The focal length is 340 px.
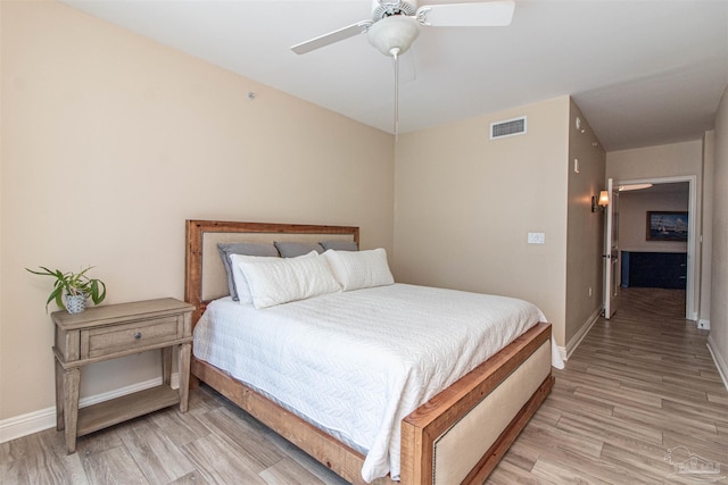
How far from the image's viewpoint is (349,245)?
363 centimetres

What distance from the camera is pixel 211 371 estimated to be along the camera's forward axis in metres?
2.40

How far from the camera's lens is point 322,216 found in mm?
3760

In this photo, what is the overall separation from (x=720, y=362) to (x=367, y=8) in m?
4.14

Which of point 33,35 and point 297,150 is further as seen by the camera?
point 297,150

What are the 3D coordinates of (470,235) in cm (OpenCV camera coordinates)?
(126, -8, 405)

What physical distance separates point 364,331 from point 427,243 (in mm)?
2816

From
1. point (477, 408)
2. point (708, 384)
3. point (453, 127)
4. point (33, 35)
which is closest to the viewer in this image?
point (477, 408)

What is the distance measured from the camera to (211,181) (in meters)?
2.80

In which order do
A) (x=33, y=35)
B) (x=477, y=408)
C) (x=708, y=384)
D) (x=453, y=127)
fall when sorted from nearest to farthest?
(x=477, y=408) < (x=33, y=35) < (x=708, y=384) < (x=453, y=127)

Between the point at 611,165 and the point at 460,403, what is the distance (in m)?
5.78

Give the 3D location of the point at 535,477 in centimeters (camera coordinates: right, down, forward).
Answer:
(85, 117, 170)

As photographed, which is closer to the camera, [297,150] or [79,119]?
[79,119]

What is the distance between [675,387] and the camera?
8.91 feet

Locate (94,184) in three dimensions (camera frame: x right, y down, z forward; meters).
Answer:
(-1.76, -0.38, 2.23)

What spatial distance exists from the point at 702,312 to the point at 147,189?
21.3 feet

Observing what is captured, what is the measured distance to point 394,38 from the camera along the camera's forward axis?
5.74 feet

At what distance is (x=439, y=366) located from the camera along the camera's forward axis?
5.03ft

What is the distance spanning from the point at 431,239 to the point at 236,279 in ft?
8.71

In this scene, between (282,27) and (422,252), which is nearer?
(282,27)

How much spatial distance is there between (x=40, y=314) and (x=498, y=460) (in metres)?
2.77

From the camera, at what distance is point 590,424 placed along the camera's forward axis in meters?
2.19

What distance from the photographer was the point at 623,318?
497cm
